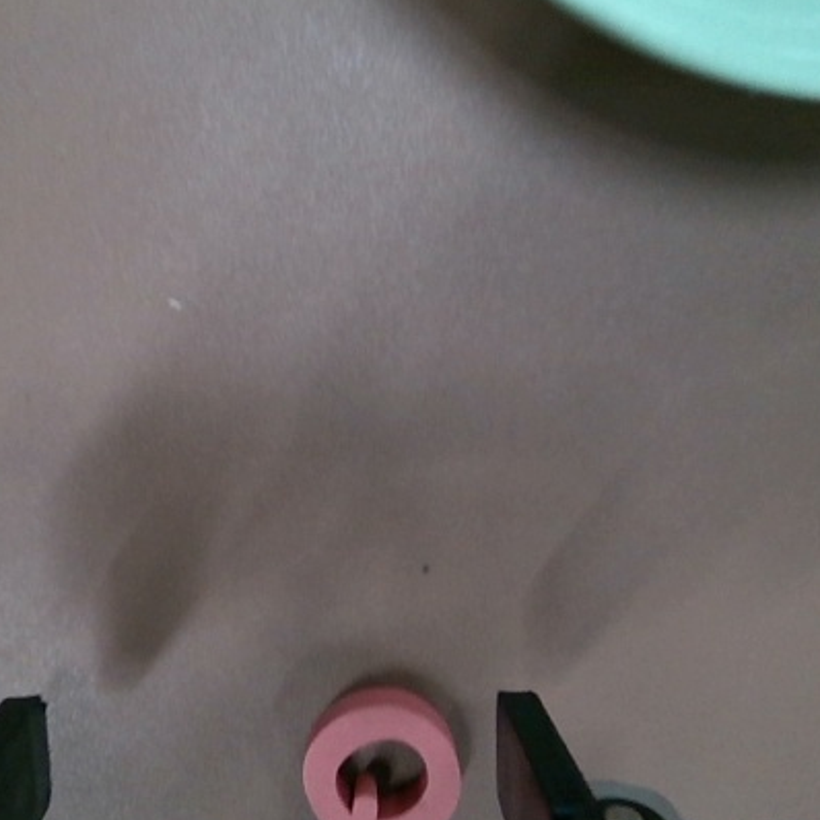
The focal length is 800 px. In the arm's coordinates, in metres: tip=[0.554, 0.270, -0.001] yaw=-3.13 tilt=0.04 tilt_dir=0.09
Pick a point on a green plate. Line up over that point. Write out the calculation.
Green plate: at (816, 11)
Spot straight below the gripper: (273, 699)
Offset right in the image ≈ 0.103 m
Offset up in the image ≈ 0.135 m
Image right, in the arm's axes = (cos(yaw), sin(yaw)) = (cos(-3.13), sin(-3.13)) = (-1.000, -0.012)
Image up, in the arm's axes = (-sin(yaw), cos(yaw)) = (0.012, -1.000)
Move = offset right × image right + offset up × image up = 0.103 × (-1.000, -0.012) + 0.135 × (0.012, -1.000) = (-0.101, -0.136) m
Goal = tip + move = (0.554, 0.270) + (-0.101, -0.136) = (0.453, 0.134) m
Length of the move = √((-0.101)² + (-0.136)²) = 0.169 m
Lined up before the move (within 0.02 m)? 0.169 ≥ 0.02, so no
